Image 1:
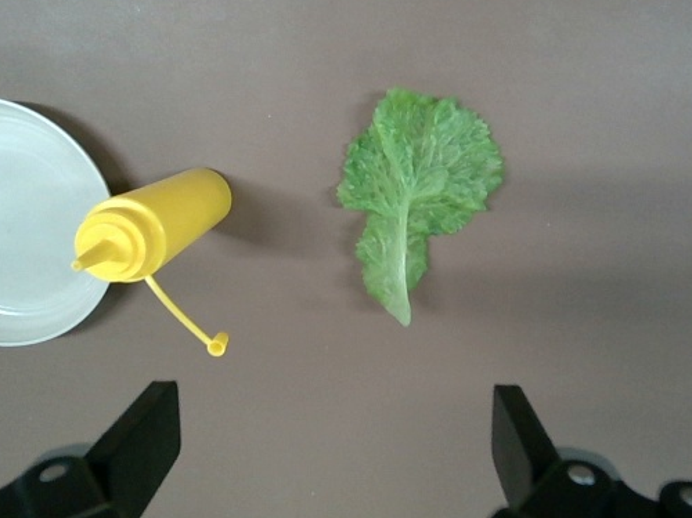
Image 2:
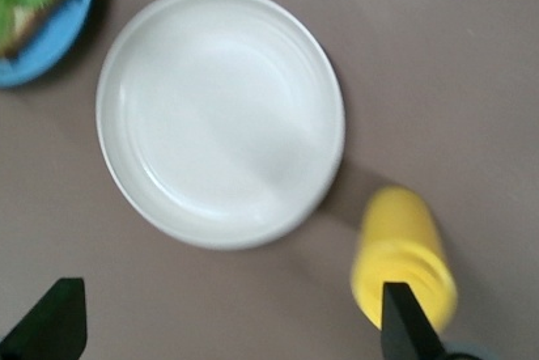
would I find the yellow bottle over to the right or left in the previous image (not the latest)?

left

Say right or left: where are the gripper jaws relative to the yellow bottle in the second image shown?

left

